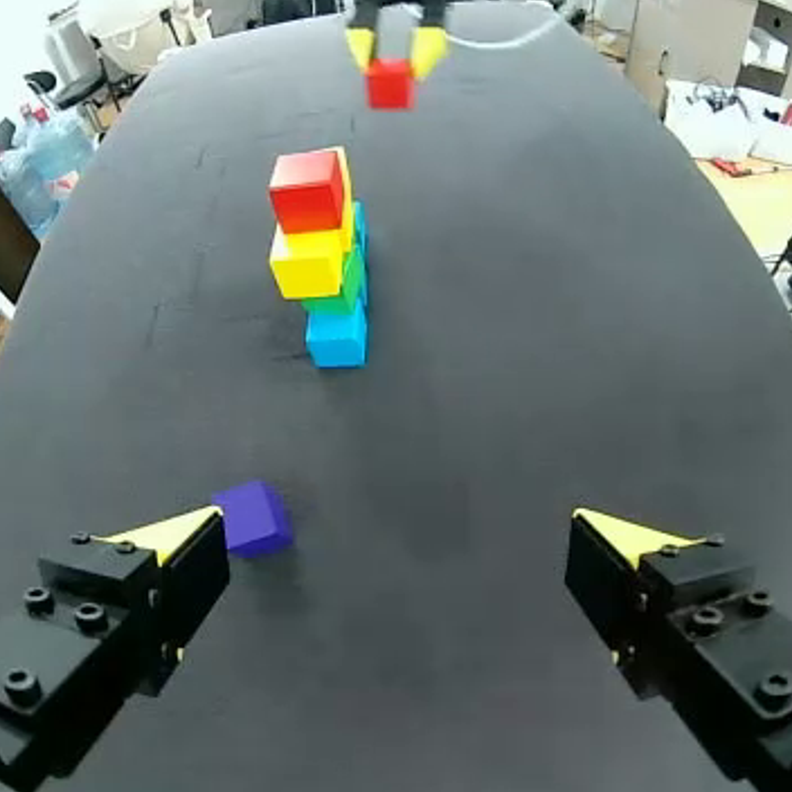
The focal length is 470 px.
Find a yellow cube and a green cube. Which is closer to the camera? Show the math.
Yellow cube: pixel (307, 259), depth ≈ 22.3 cm
Green cube: pixel (331, 304), depth ≈ 26.3 cm
Comparison: 22.3 < 26.3
Closer to the camera: yellow cube
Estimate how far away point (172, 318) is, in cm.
32.5
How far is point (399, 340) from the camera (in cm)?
29.8
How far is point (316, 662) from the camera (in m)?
0.197
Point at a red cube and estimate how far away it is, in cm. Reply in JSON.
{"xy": [307, 187], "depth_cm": 20.7}
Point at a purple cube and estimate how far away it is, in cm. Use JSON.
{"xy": [255, 518], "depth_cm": 21.3}
